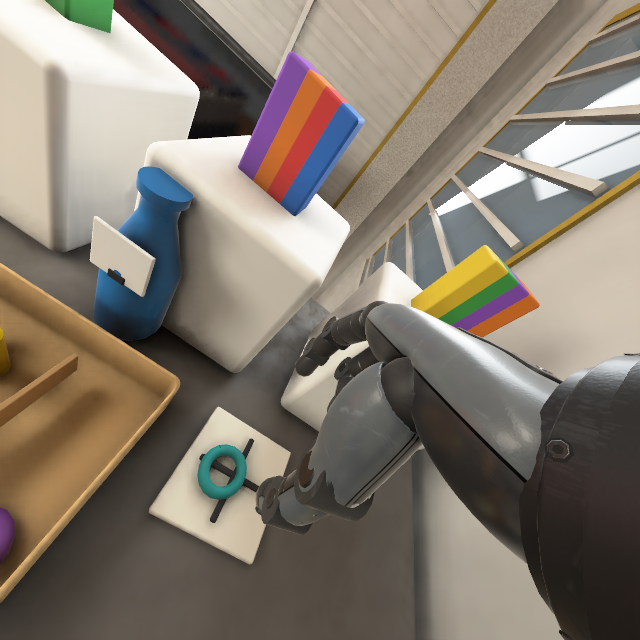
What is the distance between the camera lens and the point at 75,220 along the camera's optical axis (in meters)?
0.26

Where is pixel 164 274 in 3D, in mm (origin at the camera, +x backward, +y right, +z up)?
(-218, -129, 38)

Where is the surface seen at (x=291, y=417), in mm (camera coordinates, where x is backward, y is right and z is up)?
(-334, -36, -123)

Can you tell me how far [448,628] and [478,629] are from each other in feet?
0.12

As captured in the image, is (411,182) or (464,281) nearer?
(464,281)

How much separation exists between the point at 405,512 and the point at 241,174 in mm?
447

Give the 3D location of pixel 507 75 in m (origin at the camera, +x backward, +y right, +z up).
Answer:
(-1.415, 1.006, 1.312)

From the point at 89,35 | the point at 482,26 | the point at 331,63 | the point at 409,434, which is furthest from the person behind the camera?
the point at 331,63

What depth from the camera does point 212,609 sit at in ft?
0.66

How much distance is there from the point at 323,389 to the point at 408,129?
71.38 inches

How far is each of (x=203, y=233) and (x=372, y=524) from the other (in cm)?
36.8

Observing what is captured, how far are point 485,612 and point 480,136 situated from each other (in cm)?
195.9

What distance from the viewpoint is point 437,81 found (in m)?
1.40

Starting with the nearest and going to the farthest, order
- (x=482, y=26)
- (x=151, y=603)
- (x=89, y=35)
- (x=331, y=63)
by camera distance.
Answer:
(x=151, y=603) < (x=89, y=35) < (x=482, y=26) < (x=331, y=63)

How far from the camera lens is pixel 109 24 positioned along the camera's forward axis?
22.6 cm

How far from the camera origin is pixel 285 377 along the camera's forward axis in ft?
1.19

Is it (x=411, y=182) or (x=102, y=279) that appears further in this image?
(x=411, y=182)

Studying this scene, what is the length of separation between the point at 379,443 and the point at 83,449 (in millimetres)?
245

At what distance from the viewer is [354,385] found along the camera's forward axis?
0.09m

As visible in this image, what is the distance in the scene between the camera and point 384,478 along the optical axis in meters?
0.09

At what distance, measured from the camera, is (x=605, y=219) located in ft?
1.50

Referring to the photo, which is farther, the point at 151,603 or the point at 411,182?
the point at 411,182

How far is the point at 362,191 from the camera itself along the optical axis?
1802mm
